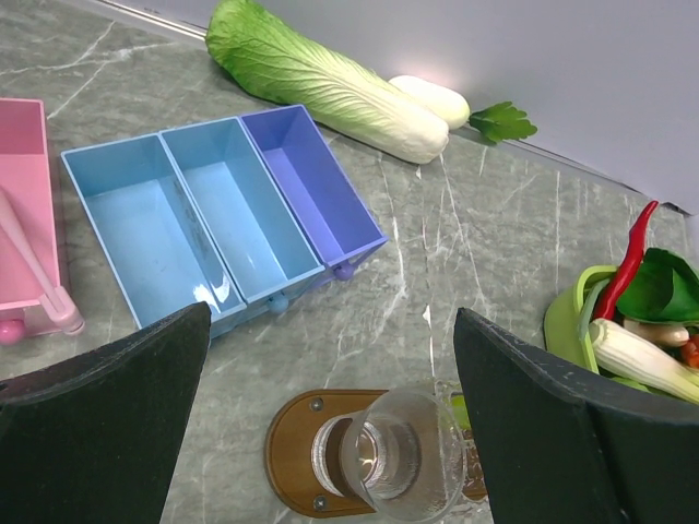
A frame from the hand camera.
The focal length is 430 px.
Prompt: Tell me the distance from the camera to the spot at 205,340. Give it in mm. Format: JSON
Response: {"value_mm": 146}

Prompt: Looking at this photo, what's the depth of the spot at 210,431 (mm)? Format: JSON
Response: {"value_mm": 353}

Prompt: Say the depth of the spot at 630,181. Give it in mm. Format: JSON
Response: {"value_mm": 781}

Prompt: How far off is the spot at 139,48 from whoever took this picture (mm)? Format: JSON
Response: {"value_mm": 468}

Prompt: the spot at 320,377 vs the spot at 613,251, which is further away
Format: JSON
Response: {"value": "spot at 613,251"}

Prompt: Find the distance between the spot at 387,378 and the camera. Give it in mm. Format: JSON
Response: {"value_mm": 436}

Prompt: dist the spot at 613,251 to the spot at 139,48 (mm)? Format: JSON
Response: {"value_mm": 722}

